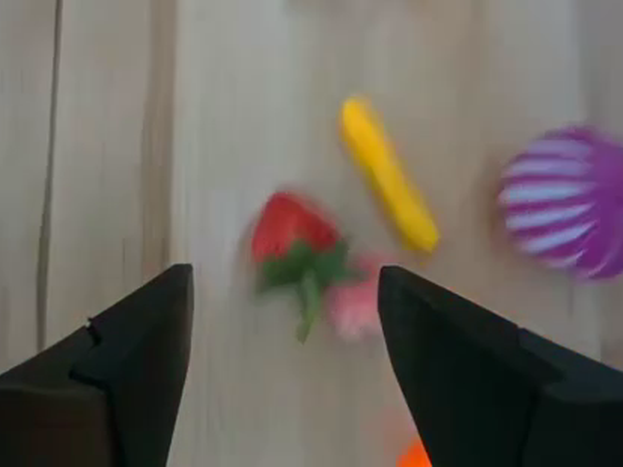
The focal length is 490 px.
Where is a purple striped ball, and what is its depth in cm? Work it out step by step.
Position in the image: (581, 193)
Endpoints: (550, 266), (615, 142)
Span in pixels = √((615 - 550)² + (266 - 142)²) = 140 px
True span ≈ 4.8 cm
Distance from the camera = focal length · true span / span in pixels = 490 · 4.8 / 140 = 16.8 cm
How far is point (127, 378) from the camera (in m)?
0.064
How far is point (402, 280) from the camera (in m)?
0.096
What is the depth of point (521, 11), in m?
0.212
